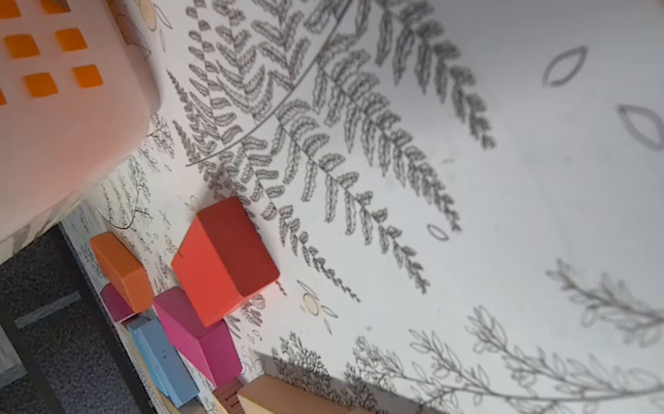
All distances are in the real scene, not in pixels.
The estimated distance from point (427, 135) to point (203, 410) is 13.2 in.
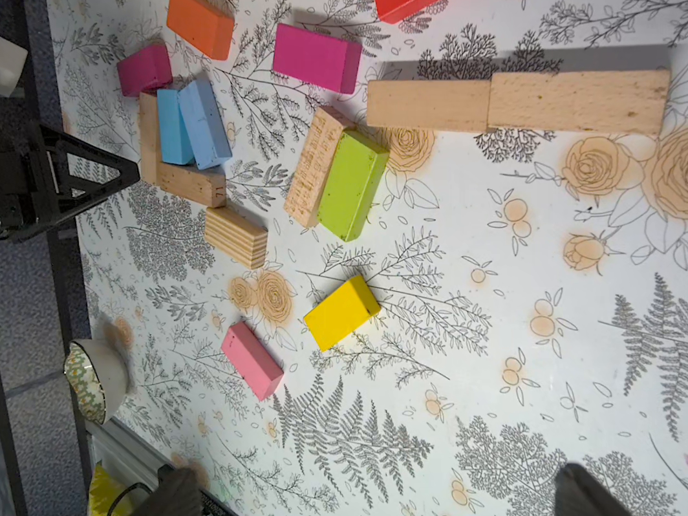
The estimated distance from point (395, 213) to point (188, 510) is 8.1 in.
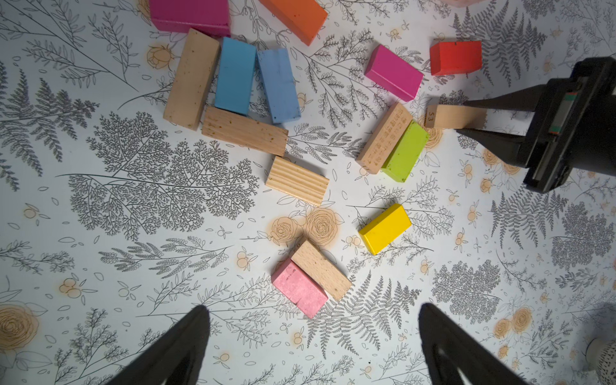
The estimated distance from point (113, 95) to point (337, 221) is 9.3 in.
